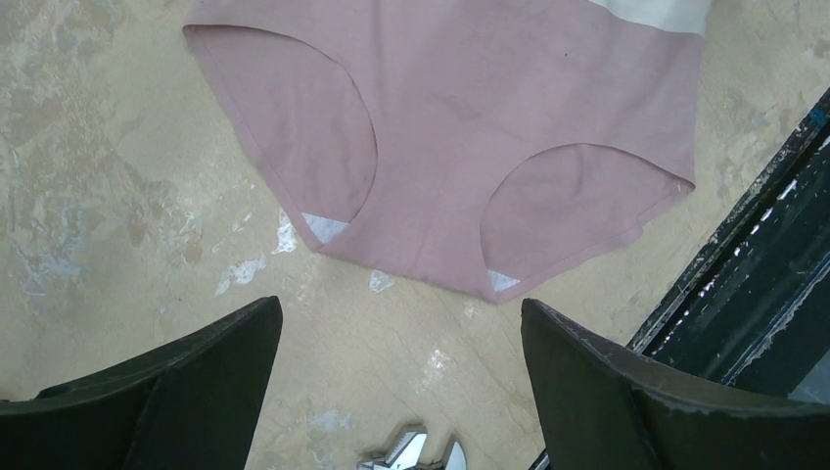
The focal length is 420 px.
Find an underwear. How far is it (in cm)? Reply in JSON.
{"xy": [465, 129], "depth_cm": 28.6}
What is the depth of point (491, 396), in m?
0.313
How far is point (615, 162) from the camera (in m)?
0.298
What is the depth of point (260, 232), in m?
0.283
